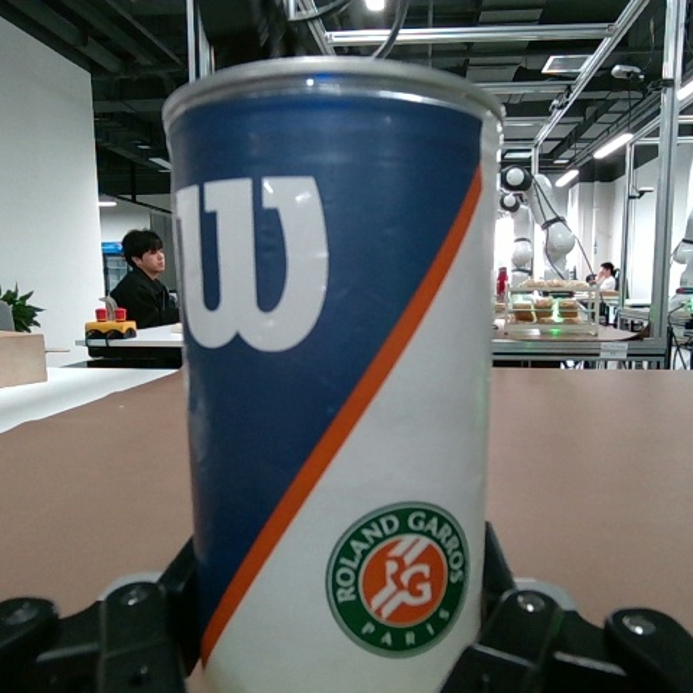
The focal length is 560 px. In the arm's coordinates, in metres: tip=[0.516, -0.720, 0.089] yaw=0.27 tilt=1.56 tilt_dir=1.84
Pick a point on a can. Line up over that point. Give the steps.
Can: at (335, 179)
Where the gripper would land: below the picture
Error right in the picture ≈ 0.004 m
Error up in the picture ≈ -0.062 m, after correcting for the viewing angle (in raw pixels, the point is above the landing spot)
Picture right, in the arm's axes = (cos(yaw), sin(yaw)) = (cos(0.27), sin(0.27)) = (0.964, 0.267)
Picture up, in the arm's axes = (-sin(yaw), cos(yaw)) = (-0.267, 0.964)
Move = error right * picture right + error up * picture up = 0.004 * (0.964, 0.267) + (-0.062) * (-0.267, 0.964) = (0.020, -0.059) m
Target = tip + move = (0.516, -0.720) + (0.020, -0.059) = (0.536, -0.779) m
Distance to move = sqrt(0.020^2 + (-0.059)^2) = 0.062 m
Lined up to begin with (within 0.02 m)? 0.062 >= 0.02, so no
